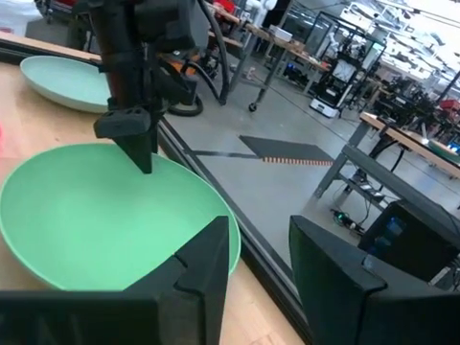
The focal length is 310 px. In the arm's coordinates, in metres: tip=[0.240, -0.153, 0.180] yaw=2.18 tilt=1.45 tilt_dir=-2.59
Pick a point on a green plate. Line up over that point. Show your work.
Green plate: pixel (102, 220)
Spot straight below the gripper: below the picture
Error right in the picture ≈ -0.083 m
Error up in the picture ≈ 0.199 m
Picture right, in the arm's axes = (cos(yaw), sin(yaw)) = (cos(2.18), sin(2.18)) = (-0.572, 0.820)
Picture up, in the arm's axes = (-sin(yaw), cos(yaw)) = (-0.820, -0.572)
Move = error right × picture right + error up × picture up = -0.083 × (-0.572, 0.820) + 0.199 × (-0.820, -0.572) = (-0.116, -0.182) m
Goal = tip + move = (0.240, -0.153) + (-0.116, -0.182) = (0.124, -0.335) m
Distance to move = √((-0.116)² + (-0.182)²) = 0.216 m
Lined up to begin with (within 0.02 m)? 0.216 ≥ 0.02, so no
